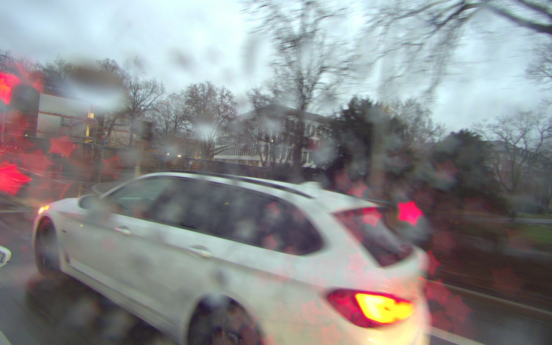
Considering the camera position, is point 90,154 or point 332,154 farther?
point 90,154

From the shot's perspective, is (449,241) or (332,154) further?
(332,154)

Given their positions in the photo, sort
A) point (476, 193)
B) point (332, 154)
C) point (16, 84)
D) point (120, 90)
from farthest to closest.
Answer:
point (16, 84), point (476, 193), point (120, 90), point (332, 154)

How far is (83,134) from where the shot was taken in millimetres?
45156

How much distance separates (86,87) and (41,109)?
81.2ft

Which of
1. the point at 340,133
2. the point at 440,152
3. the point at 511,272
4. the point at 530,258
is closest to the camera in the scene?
the point at 511,272

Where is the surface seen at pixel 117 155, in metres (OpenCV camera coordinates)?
(-18.03, -2.65, 32.02)

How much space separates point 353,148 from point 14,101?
60.3m

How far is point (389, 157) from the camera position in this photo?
25.6 meters

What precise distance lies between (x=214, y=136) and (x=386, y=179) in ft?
178

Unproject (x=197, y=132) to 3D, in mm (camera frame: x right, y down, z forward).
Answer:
(-10213, -5850, 36426)

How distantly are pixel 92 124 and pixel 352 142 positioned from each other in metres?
45.8

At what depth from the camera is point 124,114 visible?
32.4 m

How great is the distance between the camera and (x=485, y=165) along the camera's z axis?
3399 centimetres

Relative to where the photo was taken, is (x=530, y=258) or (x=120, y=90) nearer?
(x=530, y=258)

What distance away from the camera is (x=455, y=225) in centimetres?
570

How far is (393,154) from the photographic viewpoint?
23741 mm

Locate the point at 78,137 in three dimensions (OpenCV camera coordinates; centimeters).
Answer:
(-3145, -644, 4482)

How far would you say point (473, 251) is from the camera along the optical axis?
589 centimetres

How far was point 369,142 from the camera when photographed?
23.0 meters

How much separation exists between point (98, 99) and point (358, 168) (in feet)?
206

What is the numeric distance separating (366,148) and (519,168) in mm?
39329

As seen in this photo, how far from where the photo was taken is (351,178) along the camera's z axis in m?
23.5
